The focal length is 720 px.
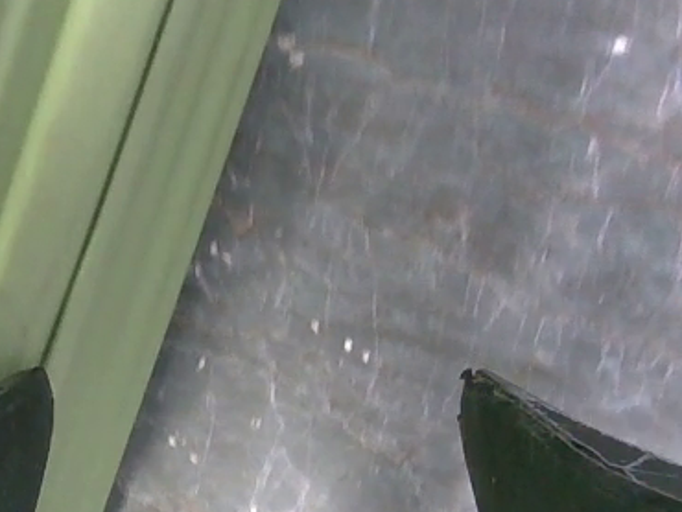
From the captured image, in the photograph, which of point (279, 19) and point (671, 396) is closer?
point (671, 396)

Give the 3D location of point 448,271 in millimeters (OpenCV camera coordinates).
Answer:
(36, 6, 252)

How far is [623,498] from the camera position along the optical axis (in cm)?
8.5

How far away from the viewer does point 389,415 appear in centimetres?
25.4

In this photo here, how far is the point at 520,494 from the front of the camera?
0.380ft

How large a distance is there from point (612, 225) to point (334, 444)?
0.119 meters

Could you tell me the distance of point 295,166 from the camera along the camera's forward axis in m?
0.260

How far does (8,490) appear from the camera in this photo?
0.115 meters

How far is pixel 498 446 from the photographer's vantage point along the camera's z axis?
0.127 m

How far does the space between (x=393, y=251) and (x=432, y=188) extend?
0.082 feet

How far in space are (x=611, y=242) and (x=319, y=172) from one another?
0.326 ft

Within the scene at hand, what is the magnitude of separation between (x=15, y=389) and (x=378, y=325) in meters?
0.150

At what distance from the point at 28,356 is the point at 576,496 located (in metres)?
0.110

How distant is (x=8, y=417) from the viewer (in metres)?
0.116

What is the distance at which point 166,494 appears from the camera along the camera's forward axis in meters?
0.265

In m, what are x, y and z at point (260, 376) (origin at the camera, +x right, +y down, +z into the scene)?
(-0.030, 0.044, 0.261)

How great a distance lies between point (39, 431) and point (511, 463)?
87mm

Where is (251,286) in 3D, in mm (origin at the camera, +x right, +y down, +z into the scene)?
(-33, 11, 262)

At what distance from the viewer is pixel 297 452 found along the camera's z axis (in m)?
0.258

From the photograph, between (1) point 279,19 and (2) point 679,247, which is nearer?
(2) point 679,247
